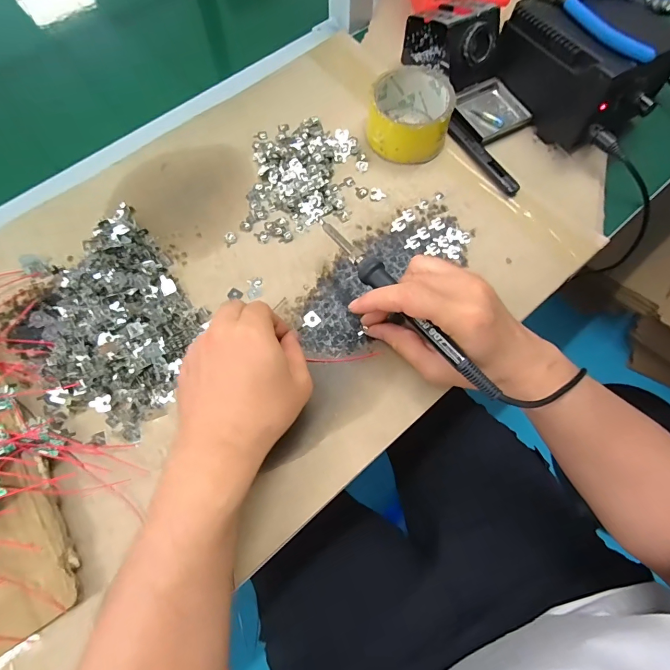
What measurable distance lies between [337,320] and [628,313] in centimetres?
108.0

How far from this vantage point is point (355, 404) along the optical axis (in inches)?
12.83

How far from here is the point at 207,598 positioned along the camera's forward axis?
0.746ft

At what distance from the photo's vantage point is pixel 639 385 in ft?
3.636

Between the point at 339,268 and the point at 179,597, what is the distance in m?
0.282

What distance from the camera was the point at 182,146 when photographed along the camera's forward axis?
0.428 m

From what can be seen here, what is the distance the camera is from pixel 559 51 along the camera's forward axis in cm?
37.1

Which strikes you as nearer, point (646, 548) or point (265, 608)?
point (646, 548)

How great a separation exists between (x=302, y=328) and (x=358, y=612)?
380 millimetres

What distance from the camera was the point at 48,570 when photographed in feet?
0.902

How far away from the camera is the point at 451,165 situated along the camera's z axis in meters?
0.414

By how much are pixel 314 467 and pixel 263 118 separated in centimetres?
38.7

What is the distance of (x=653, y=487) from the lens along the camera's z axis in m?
0.298

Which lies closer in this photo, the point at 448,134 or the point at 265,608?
the point at 448,134

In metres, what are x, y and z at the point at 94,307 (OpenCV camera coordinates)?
(-0.206, -0.023, 0.326)

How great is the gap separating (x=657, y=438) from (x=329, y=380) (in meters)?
0.277

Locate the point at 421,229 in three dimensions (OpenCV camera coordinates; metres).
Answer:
(0.088, -0.107, 0.388)

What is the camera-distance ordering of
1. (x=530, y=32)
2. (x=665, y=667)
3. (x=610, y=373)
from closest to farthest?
(x=665, y=667) → (x=530, y=32) → (x=610, y=373)

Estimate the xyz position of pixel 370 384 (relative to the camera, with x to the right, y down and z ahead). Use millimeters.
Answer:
(31, 43, 332)

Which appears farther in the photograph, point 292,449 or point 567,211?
point 567,211

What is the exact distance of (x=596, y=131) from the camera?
1.274ft

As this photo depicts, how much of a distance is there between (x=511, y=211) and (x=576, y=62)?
144mm

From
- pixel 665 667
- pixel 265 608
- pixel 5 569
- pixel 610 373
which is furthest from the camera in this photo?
pixel 610 373
